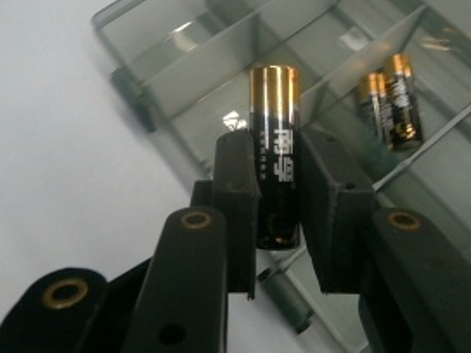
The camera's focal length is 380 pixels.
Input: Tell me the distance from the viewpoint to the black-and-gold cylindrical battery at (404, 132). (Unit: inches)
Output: 7.0 in
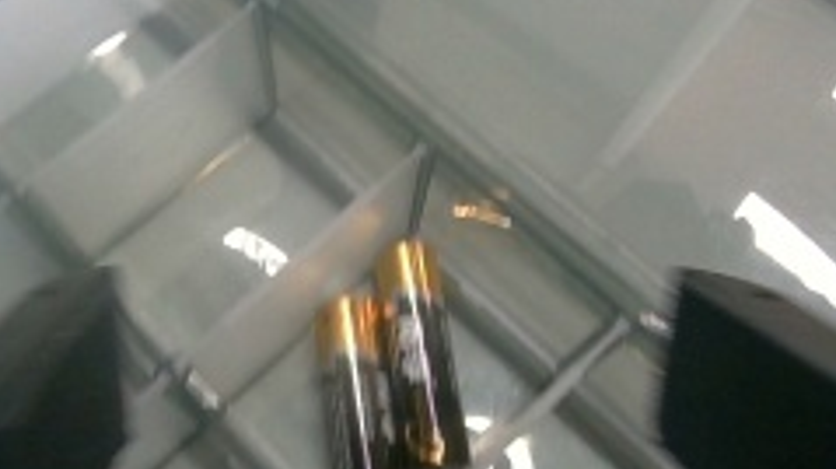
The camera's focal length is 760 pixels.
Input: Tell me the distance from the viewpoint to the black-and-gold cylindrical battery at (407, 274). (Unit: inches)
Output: 6.4 in
